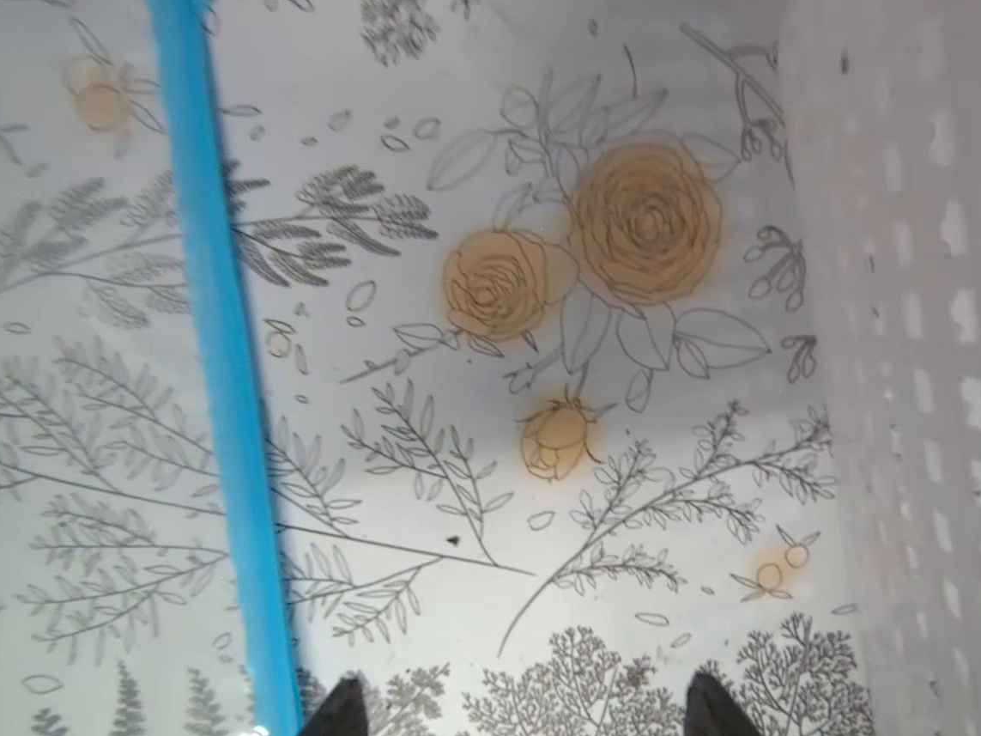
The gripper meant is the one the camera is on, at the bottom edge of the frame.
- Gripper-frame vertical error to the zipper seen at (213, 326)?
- up: 3.4 cm
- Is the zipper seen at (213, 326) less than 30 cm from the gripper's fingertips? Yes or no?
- yes
